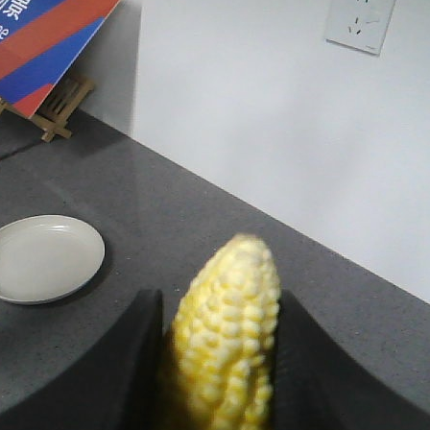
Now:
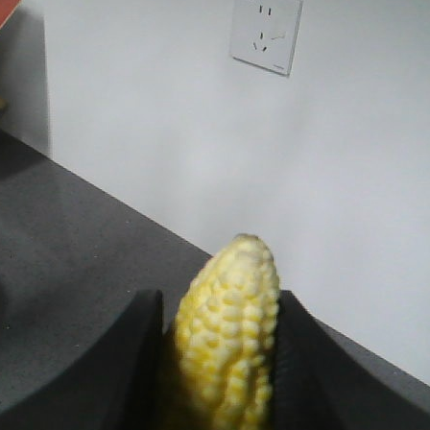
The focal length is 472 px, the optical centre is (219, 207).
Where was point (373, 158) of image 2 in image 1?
out of view
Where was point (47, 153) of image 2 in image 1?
[128, 132]
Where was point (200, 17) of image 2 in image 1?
[297, 5]
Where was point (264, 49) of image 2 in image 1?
[358, 32]
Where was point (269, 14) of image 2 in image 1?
[366, 2]
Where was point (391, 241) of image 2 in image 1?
out of view
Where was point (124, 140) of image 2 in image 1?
[209, 118]
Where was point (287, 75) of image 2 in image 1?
[377, 54]
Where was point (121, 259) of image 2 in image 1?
[207, 223]
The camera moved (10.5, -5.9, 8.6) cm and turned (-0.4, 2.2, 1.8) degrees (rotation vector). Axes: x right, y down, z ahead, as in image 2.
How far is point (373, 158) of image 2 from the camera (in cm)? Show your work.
Same point in image 1: out of view, so can't triangulate
Depth by eye: about 55.1 cm
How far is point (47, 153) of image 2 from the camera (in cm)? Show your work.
Same point in image 1: (128, 132)
Lens distortion: small
Without the rotation = (128, 132) rotated by (0.4, -2.2, -1.8) degrees = (107, 131)
Parallax in x = 107 - 47 = 60 px
Pixels from centre = 107 - 219 = -112 px
Depth = (focal length * move right - pixels from centre * move ahead) / parallax = (472 * 10.5 - (-112) * 8.6) / 60 = (4956 - (-963.2)) / 60 = 5919.2 / 60 = 98.7 cm
